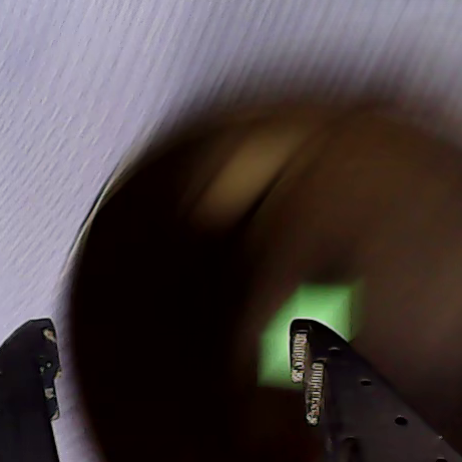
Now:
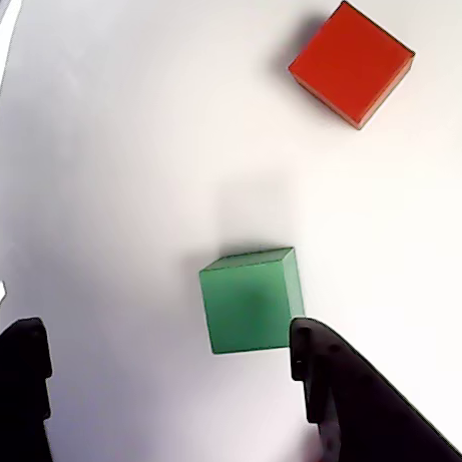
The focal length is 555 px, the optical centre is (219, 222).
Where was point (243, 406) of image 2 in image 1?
out of view
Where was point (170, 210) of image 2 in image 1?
out of view
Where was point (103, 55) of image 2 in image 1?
out of view
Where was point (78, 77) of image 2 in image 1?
out of view
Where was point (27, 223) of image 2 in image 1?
out of view
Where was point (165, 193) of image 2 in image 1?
out of view
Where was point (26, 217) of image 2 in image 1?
out of view
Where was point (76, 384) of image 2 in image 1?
out of view
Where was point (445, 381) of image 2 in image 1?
out of view
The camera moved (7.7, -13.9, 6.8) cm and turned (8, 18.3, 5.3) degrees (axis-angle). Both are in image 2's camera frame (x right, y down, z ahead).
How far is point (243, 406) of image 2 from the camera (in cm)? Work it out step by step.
In image 1: out of view, so can't triangulate
Depth ~ 14.1 cm
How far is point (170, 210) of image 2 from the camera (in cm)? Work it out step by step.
In image 1: out of view, so can't triangulate
Depth ~ 14.4 cm
